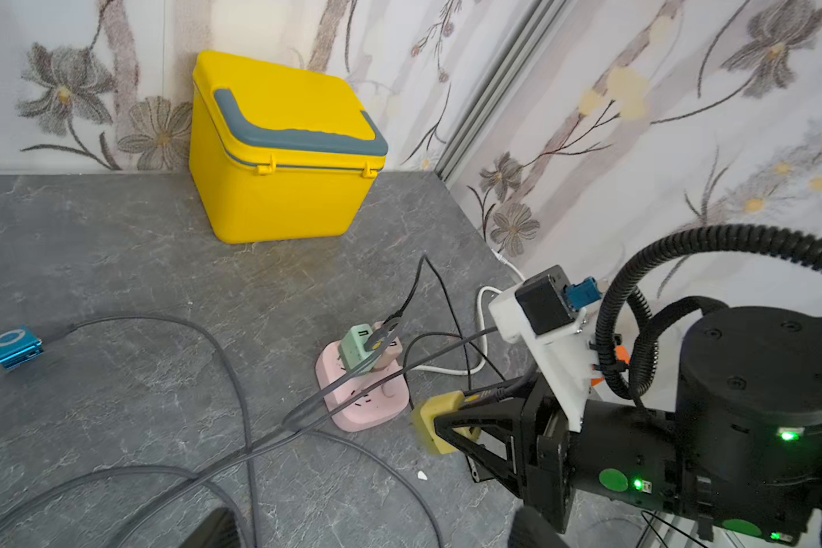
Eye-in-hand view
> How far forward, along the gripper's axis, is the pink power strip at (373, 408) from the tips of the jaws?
Close to 27.9 cm.
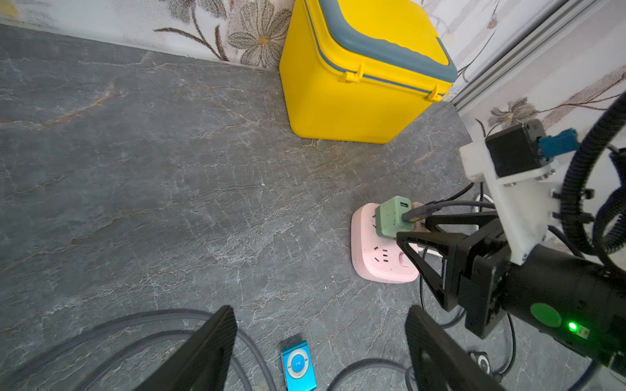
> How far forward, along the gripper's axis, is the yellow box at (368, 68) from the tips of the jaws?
Close to 21.5 cm.
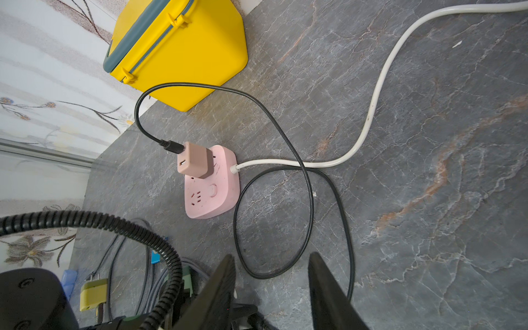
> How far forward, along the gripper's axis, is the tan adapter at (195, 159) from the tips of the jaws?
Close to 17.1 cm.
